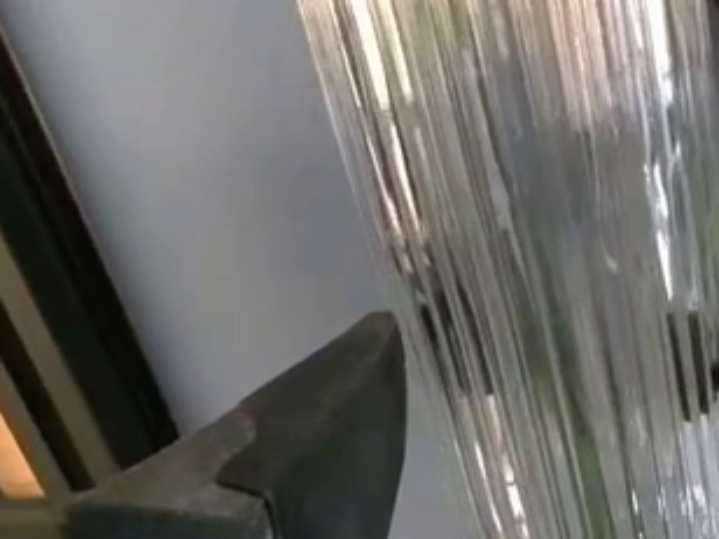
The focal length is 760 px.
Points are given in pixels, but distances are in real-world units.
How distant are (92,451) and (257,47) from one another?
88 millimetres

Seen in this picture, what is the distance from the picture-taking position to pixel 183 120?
13.4 cm

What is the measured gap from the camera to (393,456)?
96 millimetres

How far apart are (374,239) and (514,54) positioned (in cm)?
3.3

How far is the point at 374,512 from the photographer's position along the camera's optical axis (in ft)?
0.295

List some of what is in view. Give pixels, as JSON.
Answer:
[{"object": "clear vase", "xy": [519, 257]}]

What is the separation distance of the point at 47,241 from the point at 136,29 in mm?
47

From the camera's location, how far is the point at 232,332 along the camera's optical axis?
15.3cm

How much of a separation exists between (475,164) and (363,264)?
0.172 ft

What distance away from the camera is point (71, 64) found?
135mm

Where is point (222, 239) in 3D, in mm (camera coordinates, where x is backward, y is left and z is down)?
(-143, 24, -6)

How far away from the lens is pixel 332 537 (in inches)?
3.03

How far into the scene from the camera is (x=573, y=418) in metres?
0.097

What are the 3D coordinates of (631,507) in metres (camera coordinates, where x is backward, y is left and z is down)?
(-0.100, -0.037, 0.033)

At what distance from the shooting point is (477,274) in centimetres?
9.3

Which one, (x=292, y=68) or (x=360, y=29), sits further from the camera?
(x=292, y=68)

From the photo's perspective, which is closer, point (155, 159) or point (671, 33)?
point (671, 33)

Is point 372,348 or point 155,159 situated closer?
point 372,348
